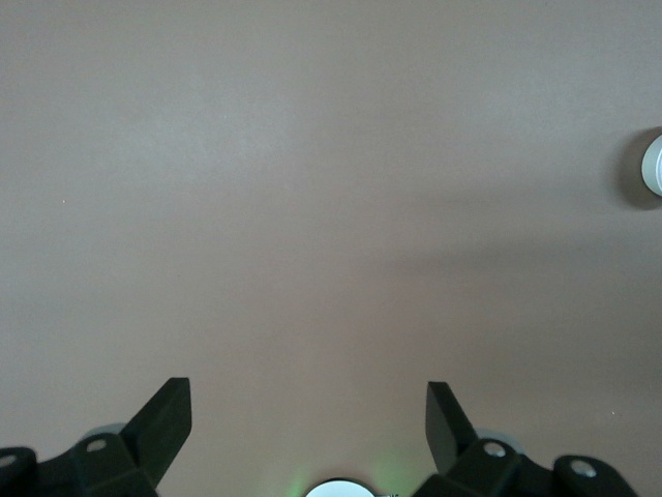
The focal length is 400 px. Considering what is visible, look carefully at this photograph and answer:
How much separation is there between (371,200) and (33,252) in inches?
21.31

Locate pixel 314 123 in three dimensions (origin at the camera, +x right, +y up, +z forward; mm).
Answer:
(-28, 188, 584)

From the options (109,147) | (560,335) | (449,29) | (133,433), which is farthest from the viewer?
(560,335)

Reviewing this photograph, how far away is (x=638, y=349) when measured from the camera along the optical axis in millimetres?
648

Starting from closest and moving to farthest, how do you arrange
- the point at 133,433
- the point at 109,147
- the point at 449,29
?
the point at 133,433, the point at 449,29, the point at 109,147

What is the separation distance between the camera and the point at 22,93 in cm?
58.1

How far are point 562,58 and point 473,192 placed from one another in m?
0.218

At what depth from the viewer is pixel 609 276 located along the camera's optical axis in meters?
0.624

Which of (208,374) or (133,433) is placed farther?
(208,374)

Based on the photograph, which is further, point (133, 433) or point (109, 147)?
point (109, 147)

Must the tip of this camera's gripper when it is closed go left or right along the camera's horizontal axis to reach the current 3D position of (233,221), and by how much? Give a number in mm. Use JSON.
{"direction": "left", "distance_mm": 145}

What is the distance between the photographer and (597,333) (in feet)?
2.112

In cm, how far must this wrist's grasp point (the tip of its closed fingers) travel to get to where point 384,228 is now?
46.9

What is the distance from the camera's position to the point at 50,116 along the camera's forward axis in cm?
58.7

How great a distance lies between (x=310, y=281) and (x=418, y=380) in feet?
0.809

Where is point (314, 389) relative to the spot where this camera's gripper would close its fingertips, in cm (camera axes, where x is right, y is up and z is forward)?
(-2.2, -16.8, 51.0)

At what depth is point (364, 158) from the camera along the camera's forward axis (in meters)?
0.593

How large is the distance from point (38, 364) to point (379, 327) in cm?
57.8

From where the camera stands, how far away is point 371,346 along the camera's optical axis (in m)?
0.656

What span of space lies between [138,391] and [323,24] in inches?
25.77

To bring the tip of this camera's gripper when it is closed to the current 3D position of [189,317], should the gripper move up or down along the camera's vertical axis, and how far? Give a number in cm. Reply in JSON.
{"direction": "down", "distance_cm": 4.2}

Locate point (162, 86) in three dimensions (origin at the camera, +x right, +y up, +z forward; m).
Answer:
(-0.248, 0.241, 0.576)

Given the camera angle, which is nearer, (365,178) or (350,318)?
(365,178)

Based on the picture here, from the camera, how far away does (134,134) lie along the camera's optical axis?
23.27 inches

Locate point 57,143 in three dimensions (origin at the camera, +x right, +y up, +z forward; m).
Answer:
(-0.415, 0.164, 0.596)

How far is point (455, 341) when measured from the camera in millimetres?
651

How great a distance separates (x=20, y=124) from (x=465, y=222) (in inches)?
26.88
